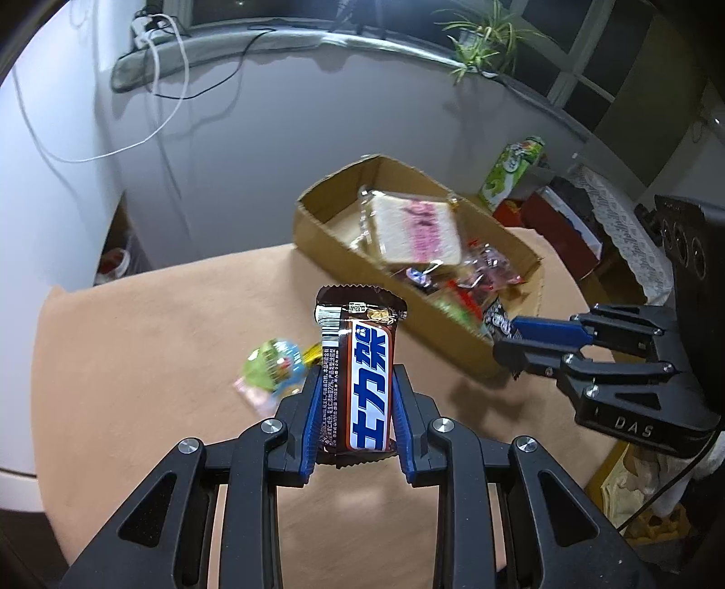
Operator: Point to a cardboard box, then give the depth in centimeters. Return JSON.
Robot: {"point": [414, 313], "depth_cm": 24.4}
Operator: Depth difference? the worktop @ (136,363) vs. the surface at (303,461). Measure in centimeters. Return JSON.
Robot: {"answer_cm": 12.7}
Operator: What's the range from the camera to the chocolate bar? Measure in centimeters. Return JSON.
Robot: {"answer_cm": 10.5}
